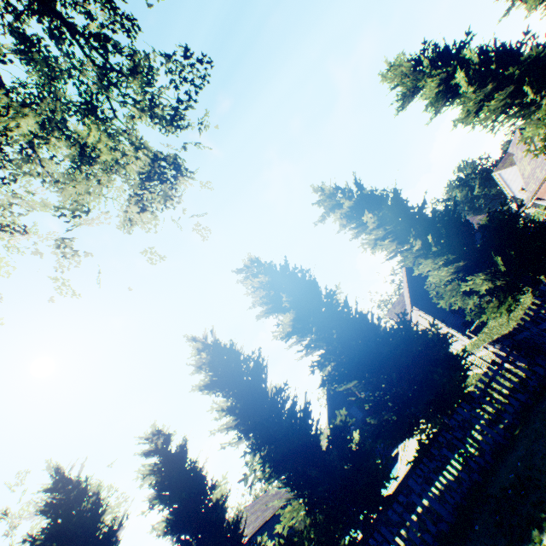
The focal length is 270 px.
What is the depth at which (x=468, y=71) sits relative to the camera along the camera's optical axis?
579 inches

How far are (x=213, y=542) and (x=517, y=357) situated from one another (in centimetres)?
1215

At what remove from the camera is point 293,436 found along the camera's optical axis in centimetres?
1114

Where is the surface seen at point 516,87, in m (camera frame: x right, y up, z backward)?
(11.97, 9.12, -13.41)

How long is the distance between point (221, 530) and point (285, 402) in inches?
212

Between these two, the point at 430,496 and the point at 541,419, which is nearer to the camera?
the point at 541,419

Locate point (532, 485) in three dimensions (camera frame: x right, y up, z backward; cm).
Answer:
(510, -416, -536)

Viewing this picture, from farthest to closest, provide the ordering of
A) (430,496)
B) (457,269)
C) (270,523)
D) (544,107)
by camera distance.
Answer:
(270,523), (544,107), (457,269), (430,496)

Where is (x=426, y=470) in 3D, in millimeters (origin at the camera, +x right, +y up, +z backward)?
(4356, -5587, -7723)

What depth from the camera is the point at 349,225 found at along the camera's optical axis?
606 inches

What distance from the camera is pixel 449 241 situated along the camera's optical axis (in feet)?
38.7

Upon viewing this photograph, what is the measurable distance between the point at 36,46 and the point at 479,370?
22.6 m

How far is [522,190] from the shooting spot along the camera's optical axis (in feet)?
172

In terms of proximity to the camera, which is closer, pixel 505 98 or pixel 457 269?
pixel 457 269

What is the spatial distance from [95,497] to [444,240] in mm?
21394

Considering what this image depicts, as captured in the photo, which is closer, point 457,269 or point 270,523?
point 457,269

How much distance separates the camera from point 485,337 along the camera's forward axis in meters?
22.0

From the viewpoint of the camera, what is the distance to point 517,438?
7125 mm

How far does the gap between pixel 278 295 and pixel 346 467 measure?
8.03 meters

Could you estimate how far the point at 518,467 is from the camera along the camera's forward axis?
6.18 meters

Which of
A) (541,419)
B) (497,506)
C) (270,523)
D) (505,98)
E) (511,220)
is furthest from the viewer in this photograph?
(270,523)

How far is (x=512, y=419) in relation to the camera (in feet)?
24.5

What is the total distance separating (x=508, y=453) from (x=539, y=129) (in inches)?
552
